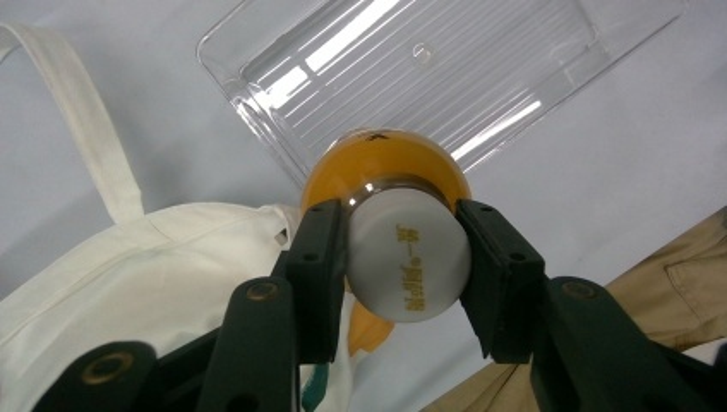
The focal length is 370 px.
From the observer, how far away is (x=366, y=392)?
1.147ft

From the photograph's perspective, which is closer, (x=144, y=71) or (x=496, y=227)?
(x=496, y=227)

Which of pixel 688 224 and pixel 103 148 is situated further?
pixel 688 224

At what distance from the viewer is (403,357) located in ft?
1.13

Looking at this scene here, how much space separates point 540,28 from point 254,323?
12.58 inches

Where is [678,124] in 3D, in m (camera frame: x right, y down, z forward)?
(0.266, -0.069, 0.313)

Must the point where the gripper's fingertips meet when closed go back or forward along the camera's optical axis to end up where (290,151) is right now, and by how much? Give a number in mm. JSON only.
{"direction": "forward", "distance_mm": 185}

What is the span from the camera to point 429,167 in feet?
0.39

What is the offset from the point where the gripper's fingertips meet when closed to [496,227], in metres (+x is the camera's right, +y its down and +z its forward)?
(0.022, -0.002, -0.024)

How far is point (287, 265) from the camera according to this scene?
0.07 meters

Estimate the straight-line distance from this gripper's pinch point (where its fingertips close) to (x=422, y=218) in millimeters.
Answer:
27

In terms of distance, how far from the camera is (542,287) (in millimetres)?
74

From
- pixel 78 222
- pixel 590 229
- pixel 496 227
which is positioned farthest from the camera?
pixel 590 229

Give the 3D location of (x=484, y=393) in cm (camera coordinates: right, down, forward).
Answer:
(14.0, 21.8, 42.9)

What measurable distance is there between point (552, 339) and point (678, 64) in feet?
1.16

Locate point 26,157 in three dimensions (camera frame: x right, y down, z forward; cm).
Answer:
(-26.5, -3.9, 29.0)

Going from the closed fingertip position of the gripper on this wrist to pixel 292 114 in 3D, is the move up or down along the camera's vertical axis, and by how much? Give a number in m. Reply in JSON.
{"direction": "up", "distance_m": 0.080}

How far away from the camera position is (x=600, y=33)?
0.962 ft

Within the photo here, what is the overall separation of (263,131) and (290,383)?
0.27 metres

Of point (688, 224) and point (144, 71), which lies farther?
point (688, 224)

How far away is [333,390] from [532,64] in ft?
0.96

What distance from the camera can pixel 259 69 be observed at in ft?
0.93

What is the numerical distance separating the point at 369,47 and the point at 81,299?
0.29 meters

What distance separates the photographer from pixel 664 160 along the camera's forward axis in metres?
0.32

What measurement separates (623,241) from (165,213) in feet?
1.24

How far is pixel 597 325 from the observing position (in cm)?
6.0

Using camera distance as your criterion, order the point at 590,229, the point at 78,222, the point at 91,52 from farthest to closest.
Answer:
1. the point at 590,229
2. the point at 78,222
3. the point at 91,52
